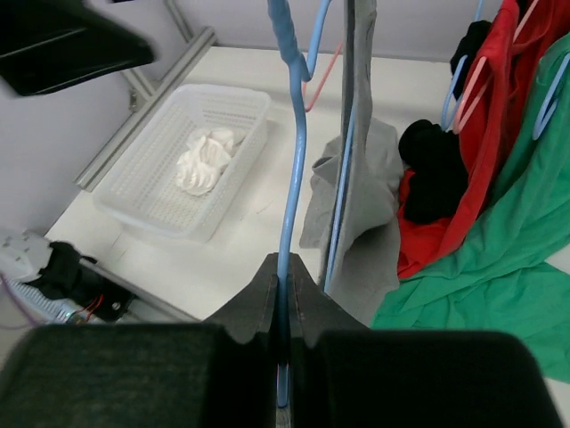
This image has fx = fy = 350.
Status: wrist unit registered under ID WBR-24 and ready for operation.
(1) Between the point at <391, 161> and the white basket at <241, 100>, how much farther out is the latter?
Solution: ~13.1 cm
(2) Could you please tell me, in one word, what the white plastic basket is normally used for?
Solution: Storage
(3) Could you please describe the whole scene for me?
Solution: A dark gripper is in front of a white work surface, with grey, red, green and black fabric items hanging or lying on the right. On the left there is a white plastic basket with some white cloth inside. Some blurry equipment with wires can be seen at the lower left.
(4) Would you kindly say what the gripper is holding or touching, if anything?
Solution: A light blue plastic hanger
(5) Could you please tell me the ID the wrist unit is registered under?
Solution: The wrist unit is registered under the ID WBR-24.
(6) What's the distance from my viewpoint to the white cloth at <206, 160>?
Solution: ~71.6 cm
